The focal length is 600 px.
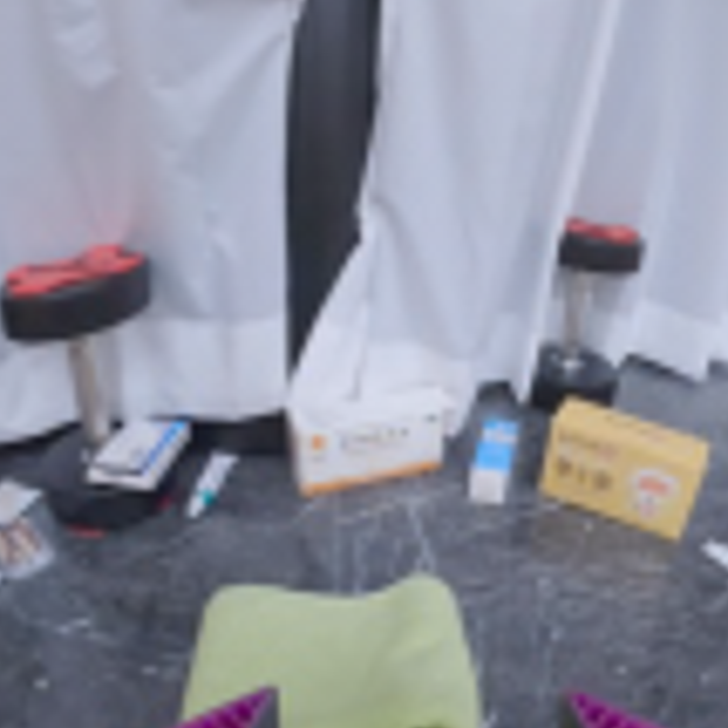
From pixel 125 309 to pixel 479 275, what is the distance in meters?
0.36

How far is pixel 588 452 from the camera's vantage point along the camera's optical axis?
593 mm

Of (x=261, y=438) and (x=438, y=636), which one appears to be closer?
(x=438, y=636)

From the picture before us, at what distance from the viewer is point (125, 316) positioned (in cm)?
52.0

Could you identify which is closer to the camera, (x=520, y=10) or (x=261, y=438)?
(x=520, y=10)

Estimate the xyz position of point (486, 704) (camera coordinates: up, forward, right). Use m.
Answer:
(-0.252, 0.387, 0.089)

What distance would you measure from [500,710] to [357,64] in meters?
0.60

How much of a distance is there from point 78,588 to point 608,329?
2.680 feet

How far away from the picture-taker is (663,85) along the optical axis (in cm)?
71.1

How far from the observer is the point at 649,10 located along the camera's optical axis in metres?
0.66

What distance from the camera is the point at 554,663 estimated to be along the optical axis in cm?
42.1

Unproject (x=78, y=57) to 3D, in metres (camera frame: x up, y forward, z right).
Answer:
(0.288, 0.434, -0.259)

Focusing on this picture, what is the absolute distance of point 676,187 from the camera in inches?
32.86

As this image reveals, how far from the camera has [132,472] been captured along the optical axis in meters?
0.55

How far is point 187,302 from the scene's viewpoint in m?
0.62

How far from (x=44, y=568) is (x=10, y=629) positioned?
86mm

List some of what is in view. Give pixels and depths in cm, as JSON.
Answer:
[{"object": "dark grey marbled table", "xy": [683, 615], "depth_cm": 45.8}, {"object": "small blue bottle", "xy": [500, 438], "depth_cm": 66.9}, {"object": "light green towel", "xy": [343, 697], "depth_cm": 33.8}, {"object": "white box", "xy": [377, 438], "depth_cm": 64.0}, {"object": "cardboard box", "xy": [629, 466], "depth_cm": 57.0}]

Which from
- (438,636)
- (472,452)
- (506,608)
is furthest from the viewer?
(472,452)
